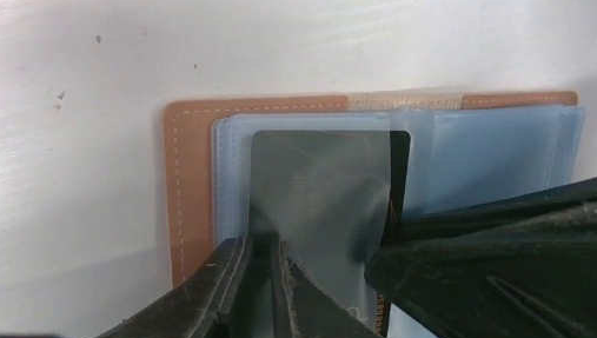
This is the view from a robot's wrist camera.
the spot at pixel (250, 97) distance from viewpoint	150 millimetres
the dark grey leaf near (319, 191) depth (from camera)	160 millimetres
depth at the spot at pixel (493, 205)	165 millimetres
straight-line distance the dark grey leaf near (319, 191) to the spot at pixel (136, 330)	90 millimetres
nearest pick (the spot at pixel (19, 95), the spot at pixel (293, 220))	the spot at pixel (19, 95)
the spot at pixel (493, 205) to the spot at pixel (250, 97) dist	85 millimetres
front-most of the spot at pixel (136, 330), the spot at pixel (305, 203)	the spot at pixel (136, 330)
